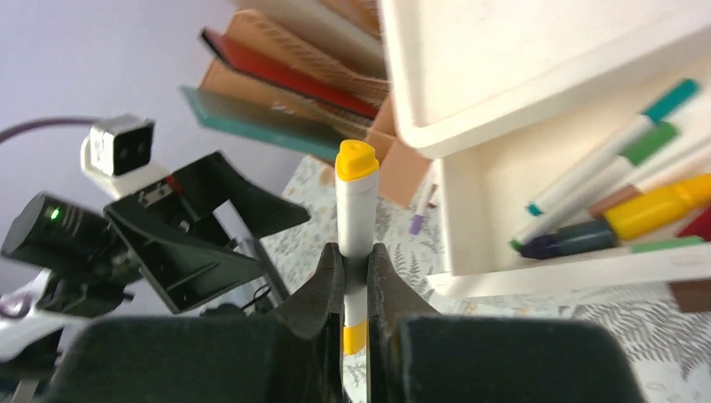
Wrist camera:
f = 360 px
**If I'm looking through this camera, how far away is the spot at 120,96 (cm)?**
65.0 cm

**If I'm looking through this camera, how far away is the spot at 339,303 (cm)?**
8.6 cm

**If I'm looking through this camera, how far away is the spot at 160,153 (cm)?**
73.0 cm

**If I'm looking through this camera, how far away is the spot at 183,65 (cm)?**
68.0 cm

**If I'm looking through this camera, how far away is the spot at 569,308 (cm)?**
37.6 cm

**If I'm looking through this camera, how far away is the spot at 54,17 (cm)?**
56.1 cm

